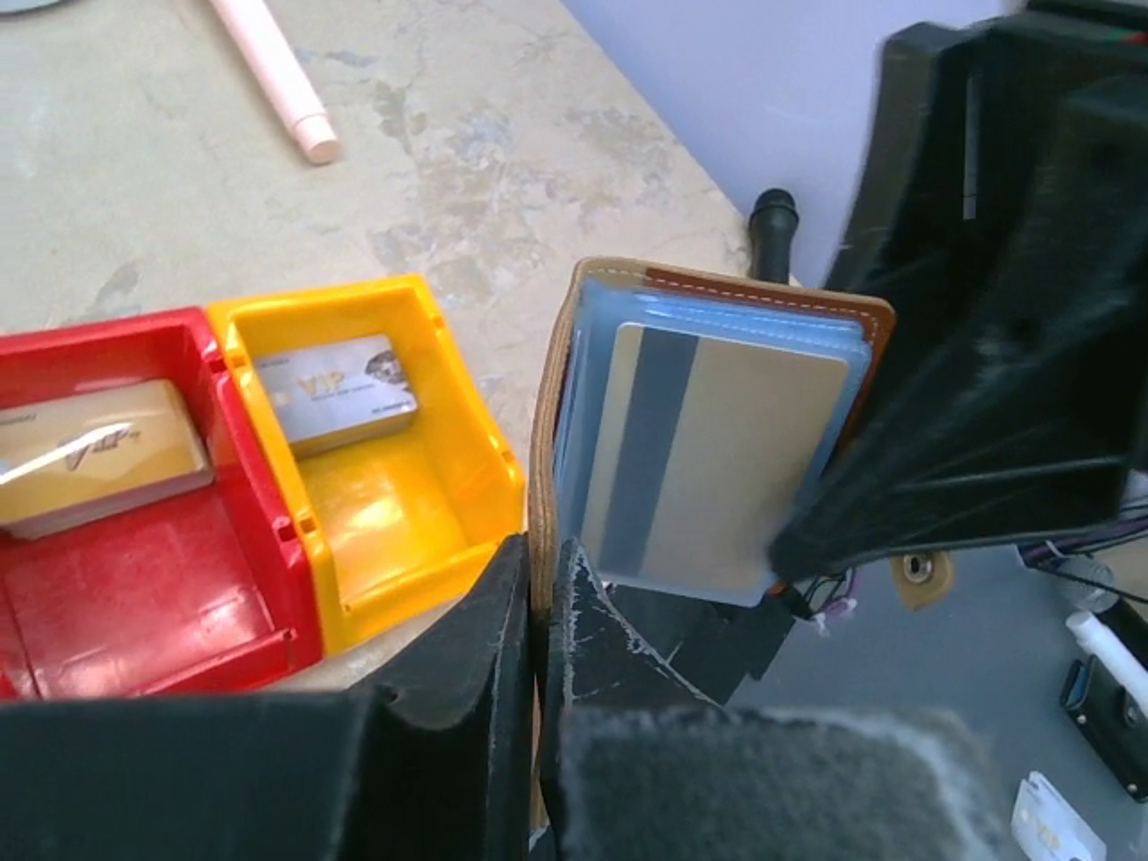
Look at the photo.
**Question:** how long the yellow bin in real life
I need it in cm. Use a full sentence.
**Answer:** At its longest, the yellow bin measures roughly 17.9 cm.

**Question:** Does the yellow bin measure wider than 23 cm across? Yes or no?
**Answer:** no

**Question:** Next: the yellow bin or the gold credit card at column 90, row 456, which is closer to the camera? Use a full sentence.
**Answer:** Of the gold credit card at column 90, row 456 and the yellow bin, the one nearer the lens is the gold credit card.

